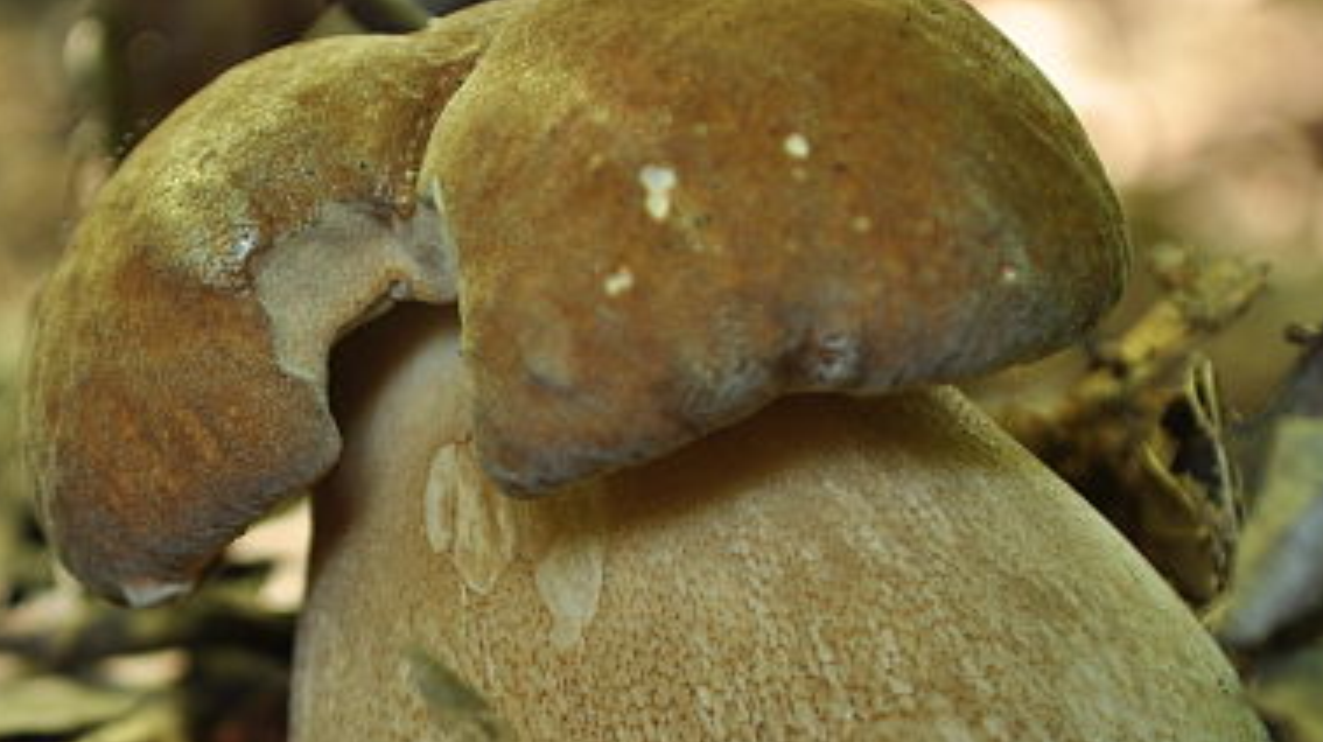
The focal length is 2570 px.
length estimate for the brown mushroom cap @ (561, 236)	8.9 centimetres
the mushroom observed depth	23.3 centimetres
